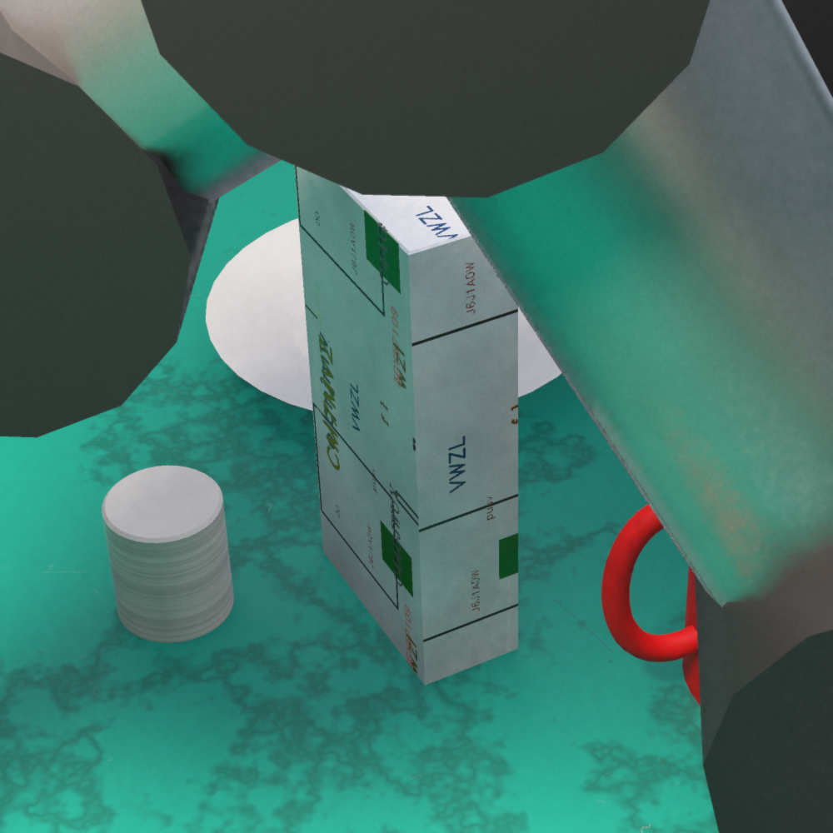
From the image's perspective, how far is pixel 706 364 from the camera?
433 millimetres

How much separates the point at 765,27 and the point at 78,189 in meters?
0.15

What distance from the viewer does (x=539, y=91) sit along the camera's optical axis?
1.241ft

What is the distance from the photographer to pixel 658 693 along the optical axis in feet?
2.52

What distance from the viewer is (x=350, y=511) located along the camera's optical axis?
79.0 cm

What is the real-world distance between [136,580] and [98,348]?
0.32 meters

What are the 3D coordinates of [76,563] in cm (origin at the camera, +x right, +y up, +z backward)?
(-13.8, -6.0, -83.7)

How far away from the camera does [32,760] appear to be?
29.54 inches

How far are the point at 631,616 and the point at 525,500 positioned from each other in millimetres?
138

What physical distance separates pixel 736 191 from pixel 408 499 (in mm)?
328

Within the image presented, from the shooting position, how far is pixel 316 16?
0.37 m

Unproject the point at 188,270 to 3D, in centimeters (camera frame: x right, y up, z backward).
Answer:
(-5.1, 3.3, -46.1)

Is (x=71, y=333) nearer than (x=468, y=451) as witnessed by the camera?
Yes

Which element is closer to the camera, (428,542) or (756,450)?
(756,450)

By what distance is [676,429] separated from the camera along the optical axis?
0.45 metres

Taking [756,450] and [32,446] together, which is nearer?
[756,450]

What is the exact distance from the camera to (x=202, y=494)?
785 millimetres
